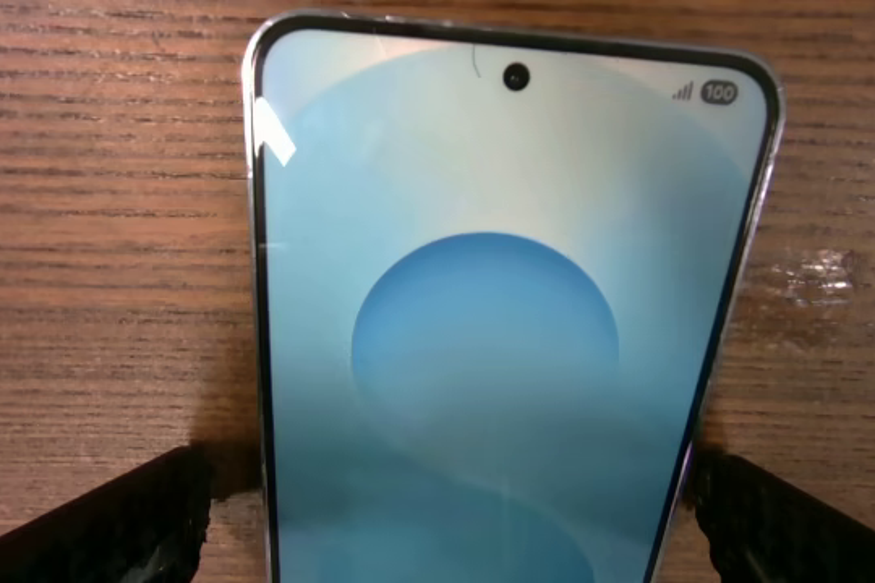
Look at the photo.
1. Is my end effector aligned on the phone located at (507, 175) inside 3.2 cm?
no
